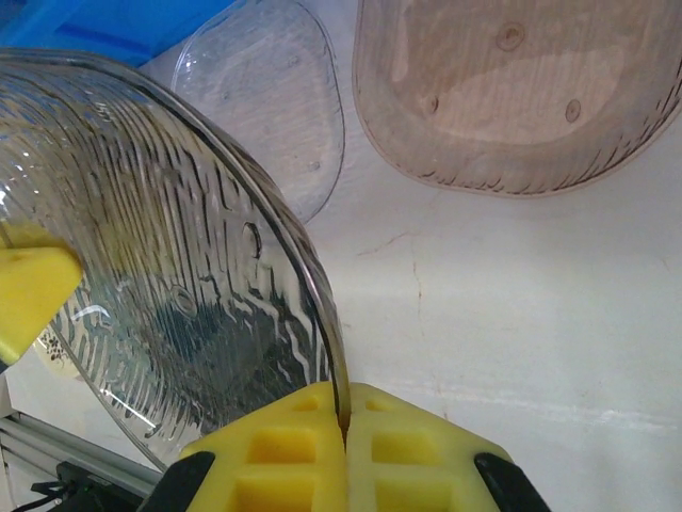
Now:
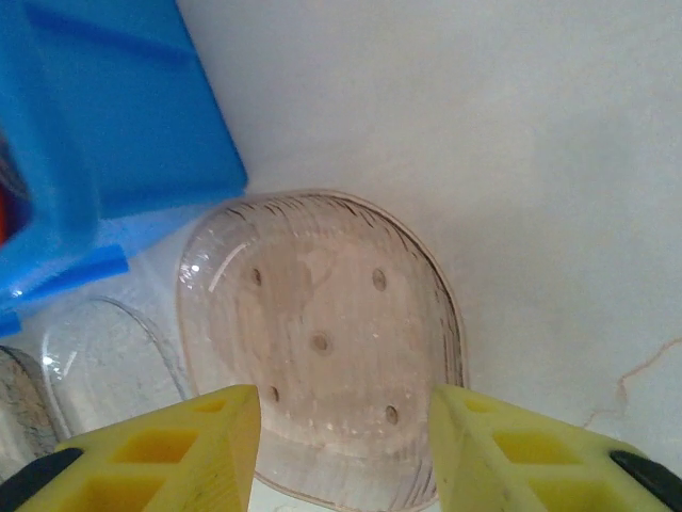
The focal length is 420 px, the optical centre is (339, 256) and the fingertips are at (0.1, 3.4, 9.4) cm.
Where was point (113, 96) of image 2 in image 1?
out of view
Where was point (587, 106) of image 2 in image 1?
out of view
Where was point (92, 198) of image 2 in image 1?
out of view
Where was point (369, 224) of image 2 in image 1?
out of view
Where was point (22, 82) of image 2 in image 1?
out of view
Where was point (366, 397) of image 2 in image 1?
[547, 92]
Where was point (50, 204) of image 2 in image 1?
out of view
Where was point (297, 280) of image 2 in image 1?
out of view
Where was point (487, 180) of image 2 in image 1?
out of view
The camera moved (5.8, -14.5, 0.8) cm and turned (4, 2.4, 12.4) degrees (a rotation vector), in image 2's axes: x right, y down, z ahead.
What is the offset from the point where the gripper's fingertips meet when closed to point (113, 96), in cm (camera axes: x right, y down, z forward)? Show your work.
Match in image 1: out of view, so can't triangulate
Depth by eye ≈ 14.2 cm
Right of the camera = (x - centre x) · depth / focal length = (113 - 339) · 14.2 / 420 = -7.6 cm
Down from the camera = (y - centre y) · depth / focal length = (96 - 256) · 14.2 / 420 = -5.4 cm
From the fingertips = (right, down, depth) - fingertips = (-7.6, -5.4, 14.2) - (0.1, 3.4, 9.4) = (-7.7, -8.8, 4.8) cm
Between the fingers? no
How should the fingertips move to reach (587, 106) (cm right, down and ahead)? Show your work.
Match in image 1: out of view, so can't triangulate
Depth by eye ≈ 13.1 cm
Right of the camera ≈ 7.9 cm
Down from the camera ≈ -4.7 cm
From the fingertips = (right, down, depth) - fingertips = (7.9, -4.7, 13.1) - (0.1, 3.4, 9.4) = (7.8, -8.1, 3.7) cm
Between the fingers? no
